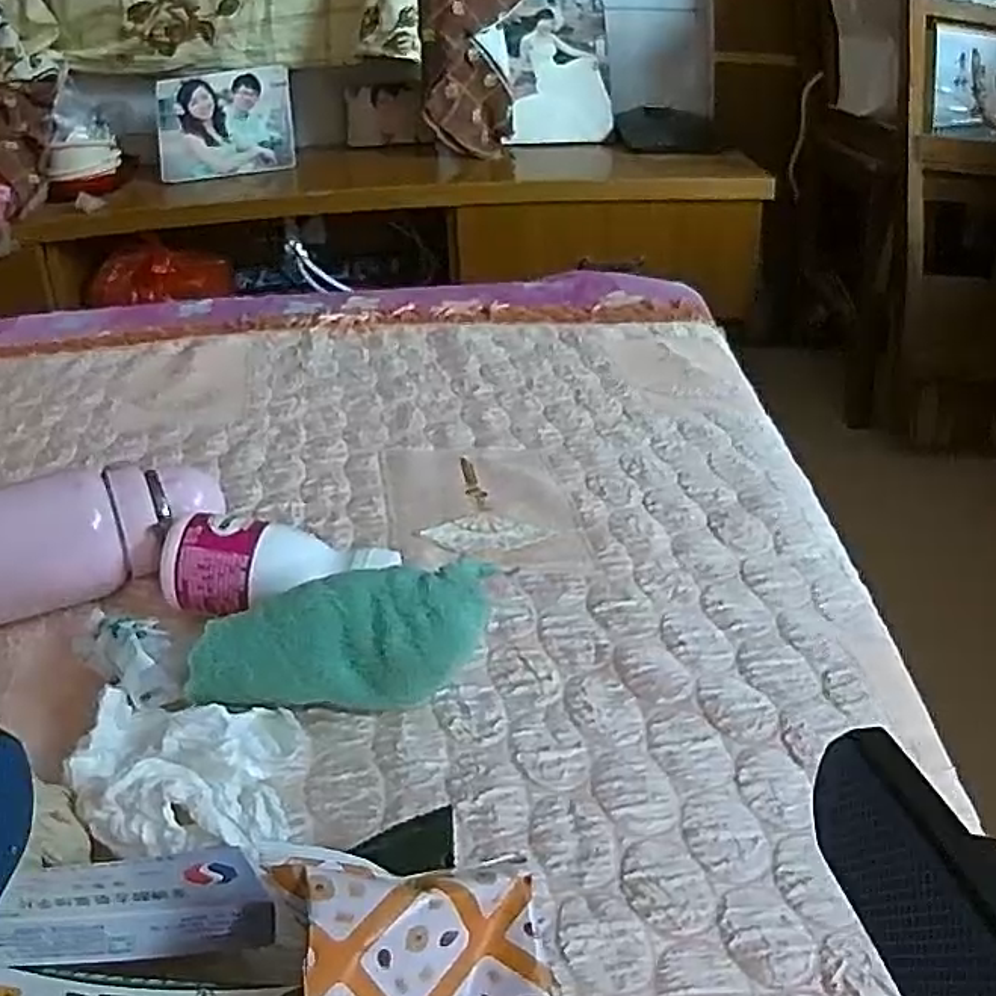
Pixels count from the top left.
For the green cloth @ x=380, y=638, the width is 6 cm.
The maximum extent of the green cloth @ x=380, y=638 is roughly 12 cm.
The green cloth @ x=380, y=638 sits 37 cm from the camera.
